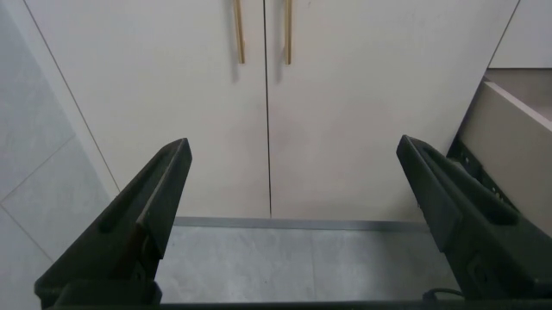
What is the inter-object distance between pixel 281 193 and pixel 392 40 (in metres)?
0.432

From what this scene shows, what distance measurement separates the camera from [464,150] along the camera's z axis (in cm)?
58.4

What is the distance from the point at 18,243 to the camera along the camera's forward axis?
500mm

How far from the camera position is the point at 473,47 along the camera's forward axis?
0.469 metres

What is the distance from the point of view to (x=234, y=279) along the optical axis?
0.776 meters

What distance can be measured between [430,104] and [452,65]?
8.2 centimetres

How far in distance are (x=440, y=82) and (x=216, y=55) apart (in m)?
0.418

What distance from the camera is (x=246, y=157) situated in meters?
0.651

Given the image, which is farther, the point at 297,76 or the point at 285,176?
the point at 285,176

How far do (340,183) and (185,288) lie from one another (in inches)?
19.99

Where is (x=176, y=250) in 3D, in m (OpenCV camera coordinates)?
(-0.307, 0.283, 0.860)

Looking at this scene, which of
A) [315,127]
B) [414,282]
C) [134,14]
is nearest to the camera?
[134,14]

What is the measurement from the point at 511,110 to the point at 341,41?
1.028ft

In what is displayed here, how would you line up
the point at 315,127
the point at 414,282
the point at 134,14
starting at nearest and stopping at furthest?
the point at 134,14, the point at 315,127, the point at 414,282

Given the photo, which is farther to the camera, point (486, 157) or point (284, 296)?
point (284, 296)

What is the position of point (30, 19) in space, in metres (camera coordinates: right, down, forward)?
(-0.421, -0.242, 0.469)

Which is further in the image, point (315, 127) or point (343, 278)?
point (343, 278)

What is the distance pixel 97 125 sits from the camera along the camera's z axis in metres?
0.608

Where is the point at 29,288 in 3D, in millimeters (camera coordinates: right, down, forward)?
(-471, 249, 523)

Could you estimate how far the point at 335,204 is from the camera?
751 millimetres

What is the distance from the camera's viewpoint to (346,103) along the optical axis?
1.803 feet

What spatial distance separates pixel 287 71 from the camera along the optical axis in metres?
0.509

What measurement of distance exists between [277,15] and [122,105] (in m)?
0.364
